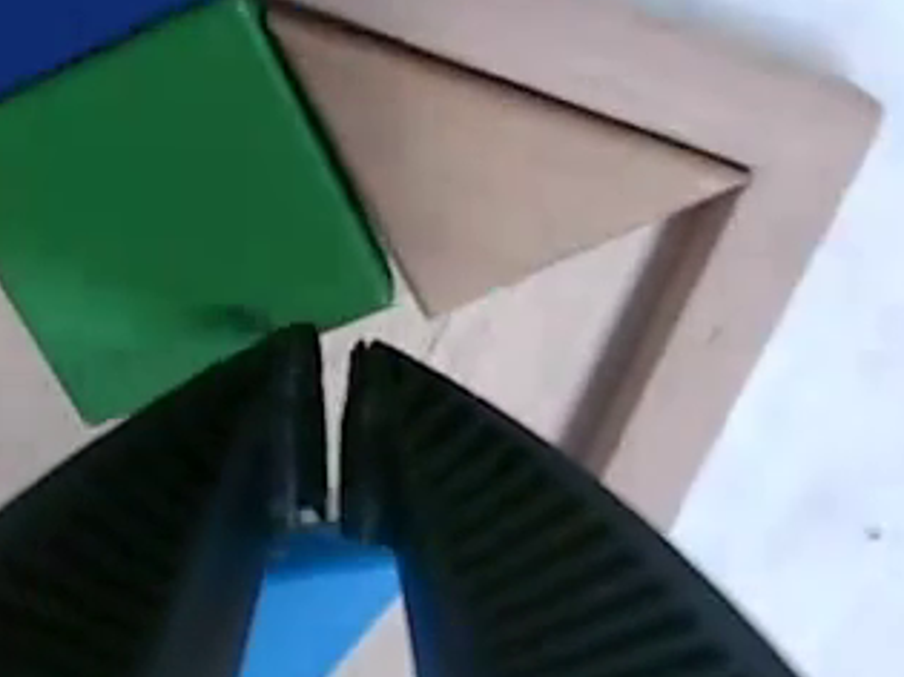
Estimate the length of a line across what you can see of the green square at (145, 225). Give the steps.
Actual size ~ 3.6 cm
Edges: (6, 295), (322, 137)
Size in the image = sqrt((322 - 6)**2 + (295 - 137)**2) = 353 px
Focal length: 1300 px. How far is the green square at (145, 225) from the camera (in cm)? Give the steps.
Distance = focal length * actual size / size in the image = 1300 * 3.6 / 353 = 13.3 cm
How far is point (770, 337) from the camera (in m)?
0.134
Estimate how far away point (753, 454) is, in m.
0.146
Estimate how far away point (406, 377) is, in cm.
11.6
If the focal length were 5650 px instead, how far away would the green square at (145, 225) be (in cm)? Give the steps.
Distance = focal length * actual size / size in the image = 5650 * 3.6 / 353 = 57.6 cm
